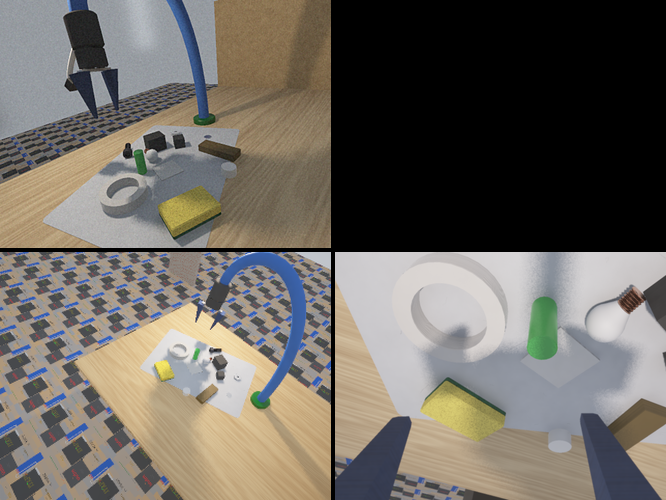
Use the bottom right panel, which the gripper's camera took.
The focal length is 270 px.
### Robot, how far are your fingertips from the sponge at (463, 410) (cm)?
Looks like 26.1 centimeters.

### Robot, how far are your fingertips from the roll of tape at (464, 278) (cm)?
Looks like 16.4 centimeters.

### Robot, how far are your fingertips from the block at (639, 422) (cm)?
Looks like 29.9 centimeters.

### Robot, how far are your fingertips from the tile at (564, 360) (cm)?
Looks like 21.5 centimeters.

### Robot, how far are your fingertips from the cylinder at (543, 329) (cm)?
Looks like 12.9 centimeters.

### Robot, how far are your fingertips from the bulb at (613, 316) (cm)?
Looks like 17.4 centimeters.

